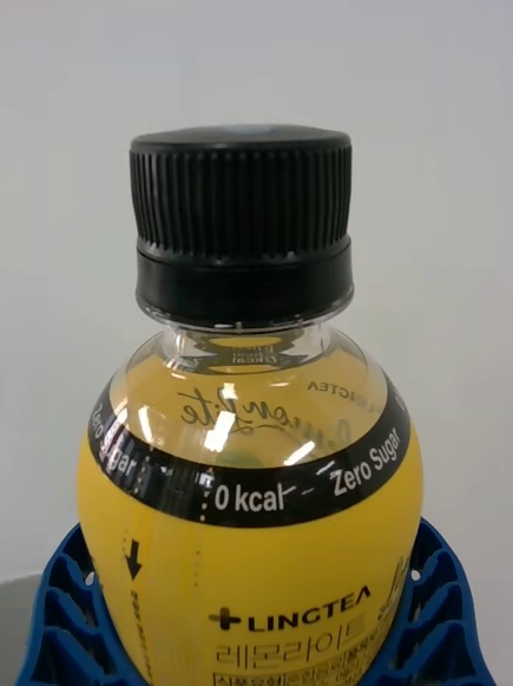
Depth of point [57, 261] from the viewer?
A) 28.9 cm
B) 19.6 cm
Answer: A
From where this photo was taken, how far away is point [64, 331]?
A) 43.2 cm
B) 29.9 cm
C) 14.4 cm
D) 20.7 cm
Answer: B
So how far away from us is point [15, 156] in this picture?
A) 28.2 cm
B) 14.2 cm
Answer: A
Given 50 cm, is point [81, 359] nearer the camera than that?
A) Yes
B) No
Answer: A
